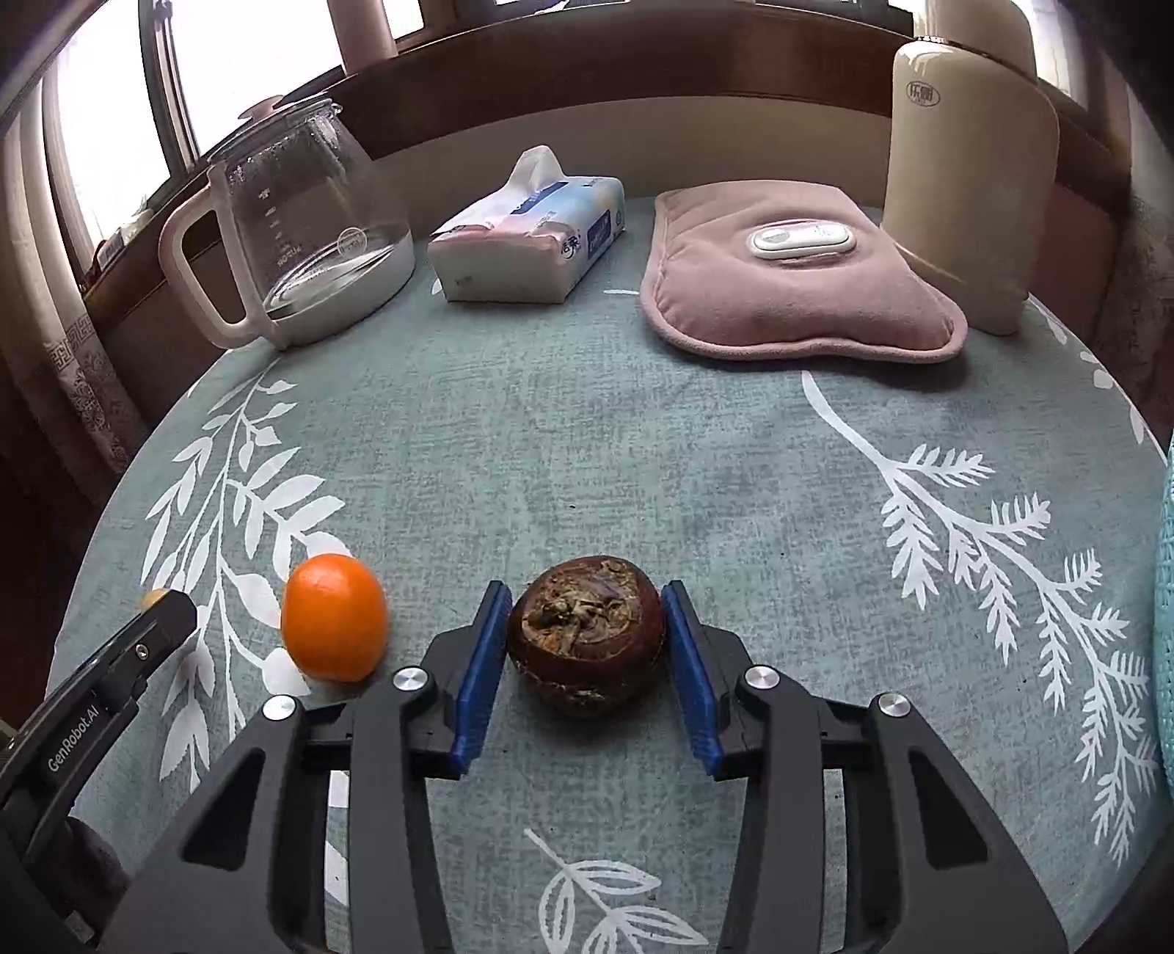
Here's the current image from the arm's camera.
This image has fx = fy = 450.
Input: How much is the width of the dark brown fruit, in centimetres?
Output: 4 cm
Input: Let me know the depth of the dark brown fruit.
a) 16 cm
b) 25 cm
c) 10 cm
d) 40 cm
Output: c
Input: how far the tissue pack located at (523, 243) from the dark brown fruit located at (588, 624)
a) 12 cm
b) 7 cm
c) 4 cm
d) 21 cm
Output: d
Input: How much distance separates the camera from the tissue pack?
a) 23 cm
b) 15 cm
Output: a
